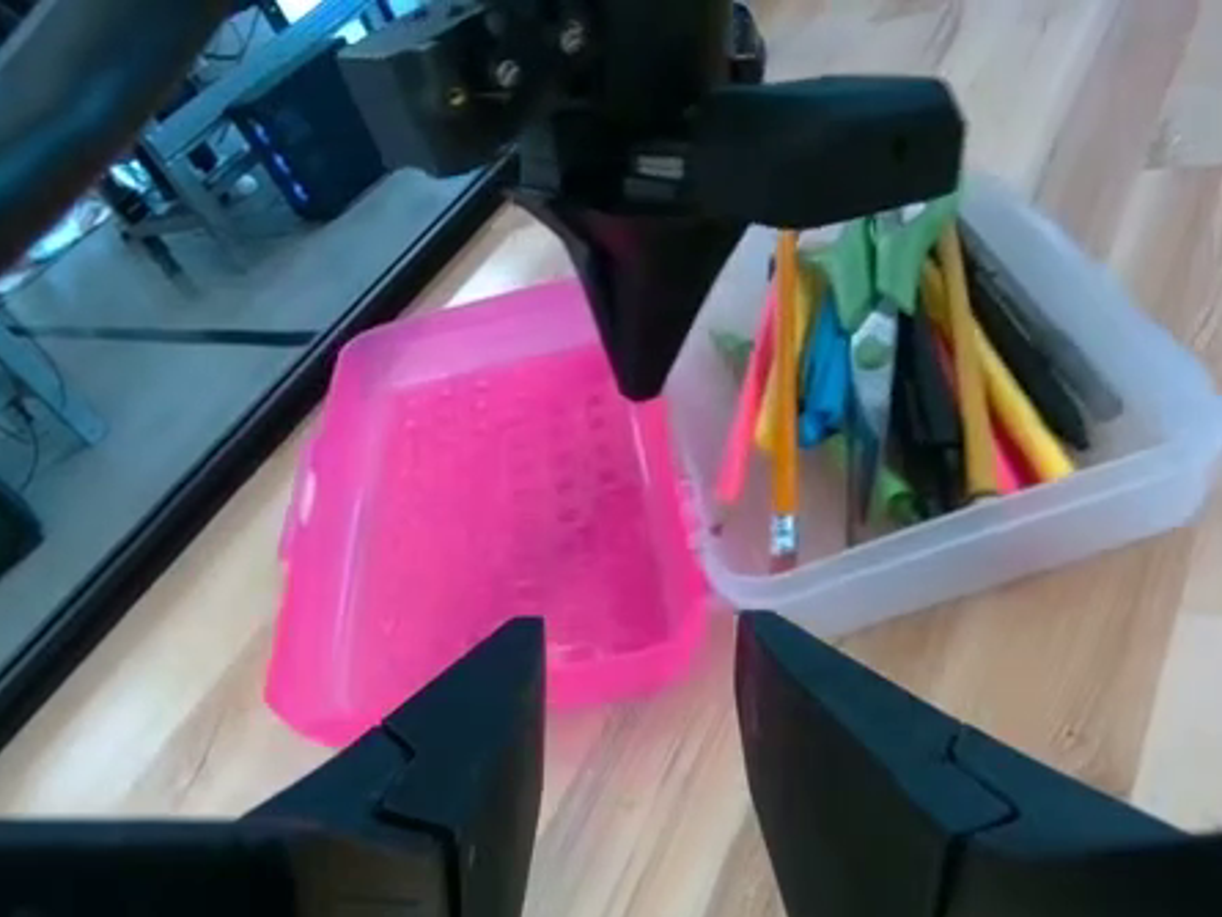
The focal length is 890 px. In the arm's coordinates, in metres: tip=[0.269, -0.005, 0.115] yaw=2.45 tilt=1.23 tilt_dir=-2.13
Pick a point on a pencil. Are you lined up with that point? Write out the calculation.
Pencil: at (786, 361)
Going straight down, the gripper lands: below the image
Offset right in the image ≈ 0.033 m
Offset up in the image ≈ 0.179 m
Image right, in the arm's axes = (cos(yaw), sin(yaw)) = (cos(2.45), sin(2.45)) = (-0.770, 0.638)
Image up, in the arm's axes = (-sin(yaw), cos(yaw)) = (-0.638, -0.770)
Move = offset right × image right + offset up × image up = 0.033 × (-0.770, 0.638) + 0.179 × (-0.638, -0.770) = (-0.140, -0.117) m
Goal = tip + move = (0.269, -0.005) + (-0.140, -0.117) = (0.129, -0.122) m
Length of the move = √((-0.140)² + (-0.117)²) = 0.182 m
Lined up (within 0.02 m)? 0.182 ≥ 0.02, so no
